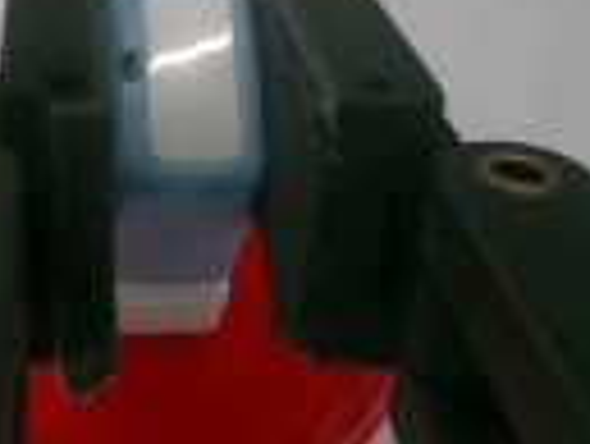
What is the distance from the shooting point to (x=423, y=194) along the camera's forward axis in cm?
9.0

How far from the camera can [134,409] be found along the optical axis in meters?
0.140

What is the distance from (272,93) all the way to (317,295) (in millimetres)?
21

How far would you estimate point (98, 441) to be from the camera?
0.449 feet

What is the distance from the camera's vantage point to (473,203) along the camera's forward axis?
7.9 cm

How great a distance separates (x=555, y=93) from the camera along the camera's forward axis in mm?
192

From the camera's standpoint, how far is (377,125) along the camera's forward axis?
86 mm

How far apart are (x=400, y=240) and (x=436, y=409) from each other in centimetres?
1.5

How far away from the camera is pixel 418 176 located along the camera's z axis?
8.9 cm

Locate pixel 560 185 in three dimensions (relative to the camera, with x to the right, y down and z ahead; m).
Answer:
(0.020, -0.003, 0.083)

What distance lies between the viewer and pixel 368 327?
0.315ft

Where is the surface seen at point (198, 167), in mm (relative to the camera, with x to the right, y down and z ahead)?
(-10, -6, 99)

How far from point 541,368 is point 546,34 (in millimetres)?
142

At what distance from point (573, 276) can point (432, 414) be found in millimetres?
20

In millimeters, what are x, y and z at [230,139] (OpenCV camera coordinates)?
(-7, -8, 101)

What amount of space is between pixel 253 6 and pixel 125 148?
0.022 metres

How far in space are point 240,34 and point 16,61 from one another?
0.027m

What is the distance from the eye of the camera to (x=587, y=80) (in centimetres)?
19.4
